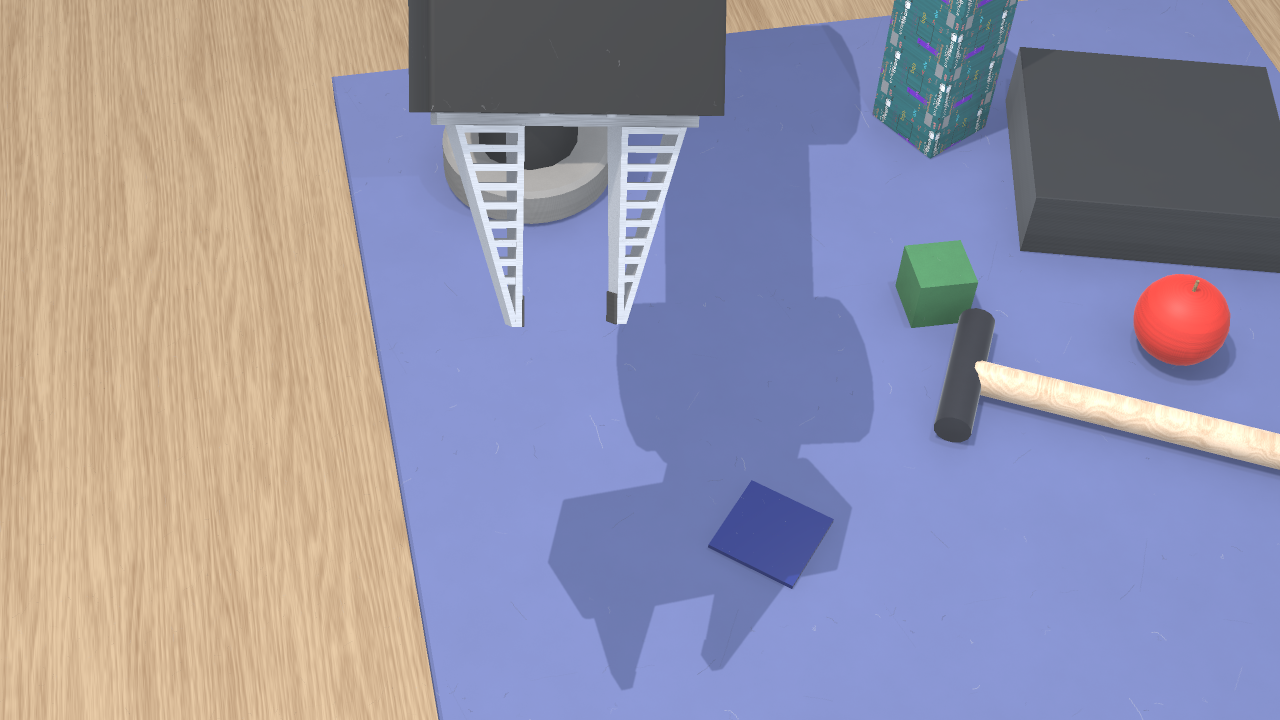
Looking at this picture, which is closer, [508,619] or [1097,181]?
[508,619]

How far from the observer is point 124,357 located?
2162 mm

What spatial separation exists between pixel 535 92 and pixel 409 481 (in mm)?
436

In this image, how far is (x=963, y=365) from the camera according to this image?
1.233 metres

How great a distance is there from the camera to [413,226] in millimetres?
1337

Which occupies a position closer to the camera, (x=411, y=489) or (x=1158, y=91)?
(x=411, y=489)

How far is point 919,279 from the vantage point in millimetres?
1262

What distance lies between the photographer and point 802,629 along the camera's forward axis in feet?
3.649

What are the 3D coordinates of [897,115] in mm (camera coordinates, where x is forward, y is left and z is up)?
(1421, -214, 203)

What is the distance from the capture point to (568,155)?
1346mm

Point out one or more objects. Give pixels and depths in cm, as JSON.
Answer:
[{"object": "box", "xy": [1145, 159], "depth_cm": 133.7}, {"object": "hammer", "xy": [1079, 402], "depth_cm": 122.0}]

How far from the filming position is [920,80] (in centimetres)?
137.7

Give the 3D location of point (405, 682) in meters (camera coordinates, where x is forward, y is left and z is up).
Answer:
(1.877, 0.258, -0.355)

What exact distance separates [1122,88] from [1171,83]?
0.043 meters

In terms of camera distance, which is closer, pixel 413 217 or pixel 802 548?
pixel 802 548

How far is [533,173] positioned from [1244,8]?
71.15 inches

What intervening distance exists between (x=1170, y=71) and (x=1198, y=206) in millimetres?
160

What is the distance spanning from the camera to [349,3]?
264.7cm
